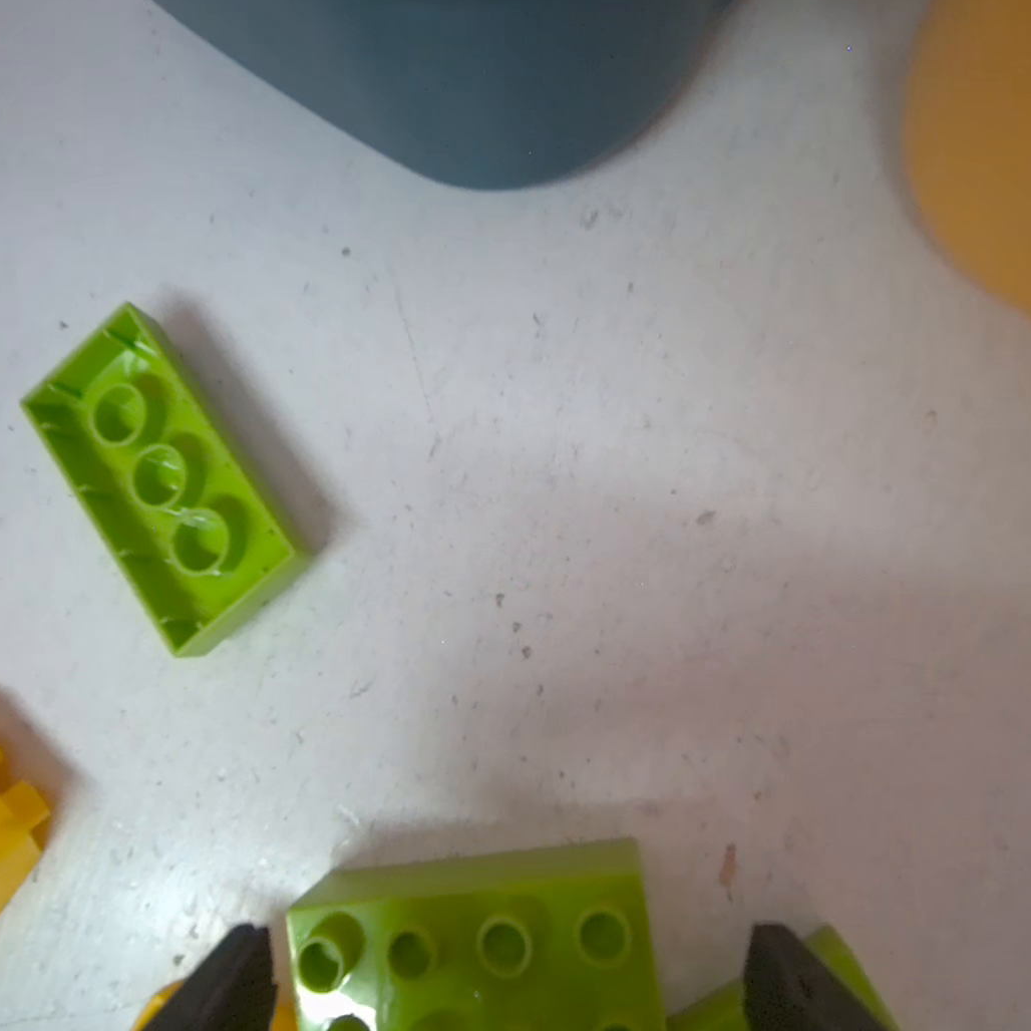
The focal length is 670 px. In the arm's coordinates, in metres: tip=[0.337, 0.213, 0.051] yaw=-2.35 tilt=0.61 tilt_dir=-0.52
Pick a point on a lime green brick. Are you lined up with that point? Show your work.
Lime green brick: pixel (467, 980)
Spot straight below the gripper: (509, 915)
Gap right in the picture ≈ -0.007 m
Gap up in the picture ≈ -0.011 m
Picture right, in the arm's axes = (cos(yaw), sin(yaw)) = (cos(-2.35), sin(-2.35)) = (-0.703, -0.711)
Picture up, in the arm's axes = (-sin(yaw), cos(yaw)) = (0.711, -0.703)
Move = gap right × picture right + gap up × picture up = -0.007 × (-0.703, -0.711) + (-0.011) × (0.711, -0.703) = (-0.003, 0.013) m
Target = tip + move = (0.337, 0.213) + (-0.003, 0.013) = (0.334, 0.226) m
Distance to move = √((-0.003)² + 0.013²) = 0.013 m
Lined up (within 0.02 m)? 0.013 < 0.02, so yes
